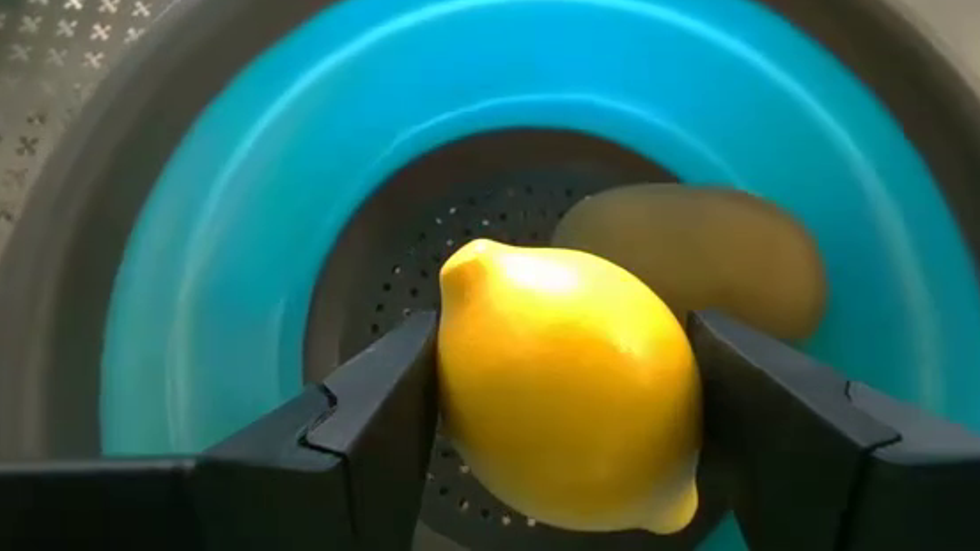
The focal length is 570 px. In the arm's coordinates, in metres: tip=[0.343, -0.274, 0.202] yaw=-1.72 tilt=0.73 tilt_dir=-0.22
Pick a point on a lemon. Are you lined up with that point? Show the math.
Lemon: at (571, 383)
Where the gripper would land if lowered vertically: (574, 330)
Offset right in the picture ≈ -0.004 m
Offset up in the picture ≈ -0.013 m
Picture right, in the arm's axes = (cos(yaw), sin(yaw)) = (cos(-1.72), sin(-1.72)) = (-0.149, -0.989)
Picture up, in the arm's axes = (-sin(yaw), cos(yaw)) = (0.989, -0.149)
Move = offset right × picture right + offset up × picture up = -0.004 × (-0.149, -0.989) + (-0.013) × (0.989, -0.149) = (-0.012, 0.006) m
Target = tip + move = (0.343, -0.274) + (-0.012, 0.006) = (0.331, -0.268) m
Distance to move = √((-0.012)² + 0.006²) = 0.013 m
Lined up (within 0.02 m)? 0.013 < 0.02, so yes
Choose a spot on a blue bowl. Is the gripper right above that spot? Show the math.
Blue bowl: at (206, 232)
Where the gripper would land if lowered vertically: (574, 330)
Offset right in the picture ≈ -0.077 m
Offset up in the picture ≈ 0.022 m
Picture right, in the arm's axes = (cos(yaw), sin(yaw)) = (cos(-1.72), sin(-1.72)) = (-0.149, -0.989)
Picture up, in the arm's axes = (-sin(yaw), cos(yaw)) = (0.989, -0.149)
Move = offset right × picture right + offset up × picture up = -0.077 × (-0.149, -0.989) + 0.022 × (0.989, -0.149) = (0.033, 0.073) m
Target = tip + move = (0.343, -0.274) + (0.033, 0.073) = (0.376, -0.201) m
Distance to move = √(0.033² + 0.073²) = 0.080 m
Lined up (within 0.02 m)? 0.080 ≥ 0.02, so no
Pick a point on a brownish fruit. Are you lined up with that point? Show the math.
Brownish fruit: at (718, 250)
Where the gripper would land if lowered vertically: (574, 330)
Offset right in the picture ≈ 0.037 m
Offset up in the picture ≈ 0.022 m
Picture right, in the arm's axes = (cos(yaw), sin(yaw)) = (cos(-1.72), sin(-1.72)) = (-0.149, -0.989)
Picture up, in the arm's axes = (-sin(yaw), cos(yaw)) = (0.989, -0.149)
Move = offset right × picture right + offset up × picture up = 0.037 × (-0.149, -0.989) + 0.022 × (0.989, -0.149) = (0.016, -0.040) m
Target = tip + move = (0.343, -0.274) + (0.016, -0.040) = (0.359, -0.314) m
Distance to move = √(0.016² + (-0.040)²) = 0.043 m
Lined up (within 0.02 m)? 0.043 ≥ 0.02, so no
